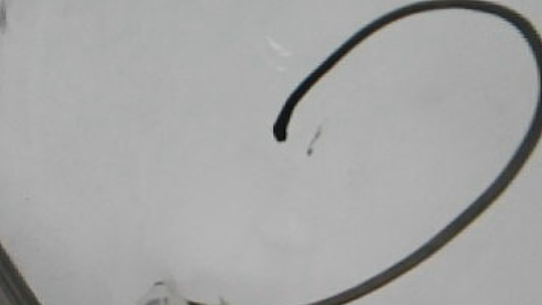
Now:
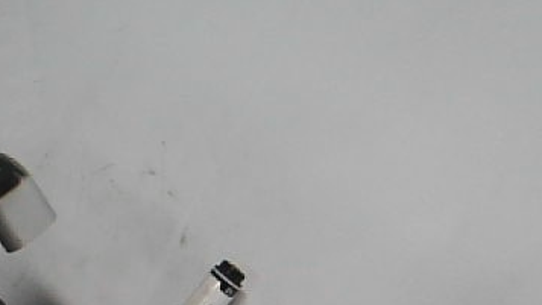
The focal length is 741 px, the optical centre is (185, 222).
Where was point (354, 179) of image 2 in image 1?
out of view
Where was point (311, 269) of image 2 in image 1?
out of view
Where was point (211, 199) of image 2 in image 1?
out of view
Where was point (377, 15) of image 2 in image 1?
out of view
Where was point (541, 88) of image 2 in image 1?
out of view
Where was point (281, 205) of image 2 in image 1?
out of view
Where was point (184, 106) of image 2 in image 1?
out of view
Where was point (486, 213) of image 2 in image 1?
out of view
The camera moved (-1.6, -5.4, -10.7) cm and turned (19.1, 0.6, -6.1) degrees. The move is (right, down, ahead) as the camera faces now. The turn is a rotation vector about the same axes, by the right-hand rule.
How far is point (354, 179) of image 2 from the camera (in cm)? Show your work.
In image 1: out of view, so can't triangulate
Estimated depth ≈ 33.3 cm
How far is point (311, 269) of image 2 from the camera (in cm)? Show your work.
In image 1: out of view, so can't triangulate
Estimated depth ≈ 32.7 cm
